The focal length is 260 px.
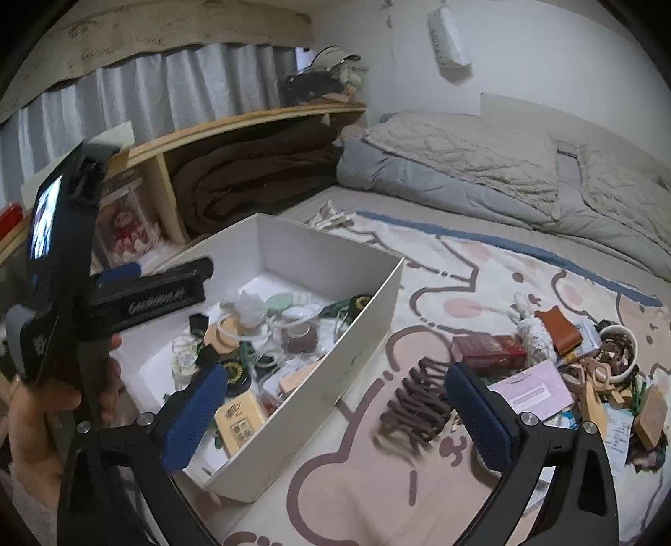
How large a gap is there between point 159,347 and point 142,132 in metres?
0.745

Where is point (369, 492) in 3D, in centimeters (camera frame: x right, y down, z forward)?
(2.9, 18.7, 18.4)

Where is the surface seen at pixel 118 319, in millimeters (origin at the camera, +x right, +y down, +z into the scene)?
(-106, 15, 91)

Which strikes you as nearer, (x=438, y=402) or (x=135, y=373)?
(x=438, y=402)

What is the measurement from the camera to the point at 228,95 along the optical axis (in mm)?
742

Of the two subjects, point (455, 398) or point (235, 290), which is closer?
point (455, 398)

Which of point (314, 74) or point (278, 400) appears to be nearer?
point (278, 400)

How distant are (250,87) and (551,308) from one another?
127.1 centimetres

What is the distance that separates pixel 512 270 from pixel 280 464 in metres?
0.477

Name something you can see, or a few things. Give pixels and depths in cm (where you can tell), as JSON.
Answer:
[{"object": "box", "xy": [357, 349]}, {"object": "bedding", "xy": [482, 168], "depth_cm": 64.3}]

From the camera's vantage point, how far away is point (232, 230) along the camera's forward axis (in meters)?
0.378

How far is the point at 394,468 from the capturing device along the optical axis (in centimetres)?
20.2

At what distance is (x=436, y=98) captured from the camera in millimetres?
861

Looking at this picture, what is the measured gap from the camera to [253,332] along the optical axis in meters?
0.344

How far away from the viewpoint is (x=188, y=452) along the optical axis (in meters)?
0.066

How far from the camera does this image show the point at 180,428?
0.065 meters

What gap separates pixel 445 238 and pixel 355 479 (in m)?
0.463

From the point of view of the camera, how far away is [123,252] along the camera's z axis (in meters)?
0.487
